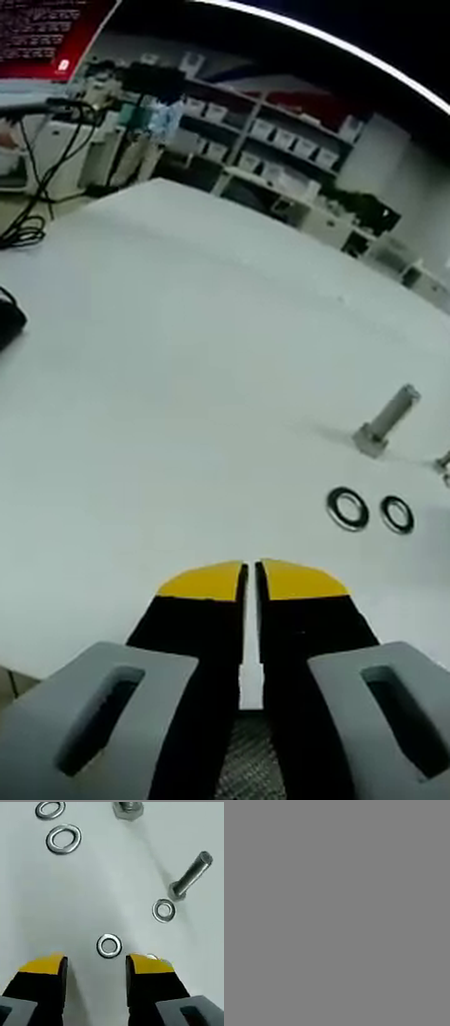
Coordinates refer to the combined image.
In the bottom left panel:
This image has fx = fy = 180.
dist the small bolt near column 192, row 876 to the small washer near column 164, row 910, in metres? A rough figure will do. about 0.04 metres
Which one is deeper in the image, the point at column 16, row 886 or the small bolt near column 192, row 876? the point at column 16, row 886
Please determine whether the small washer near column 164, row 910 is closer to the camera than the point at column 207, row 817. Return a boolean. true
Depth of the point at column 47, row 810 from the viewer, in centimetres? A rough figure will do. about 17 centimetres
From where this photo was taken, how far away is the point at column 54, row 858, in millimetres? about 159 millimetres
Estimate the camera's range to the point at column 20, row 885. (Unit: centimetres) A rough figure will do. about 15 centimetres
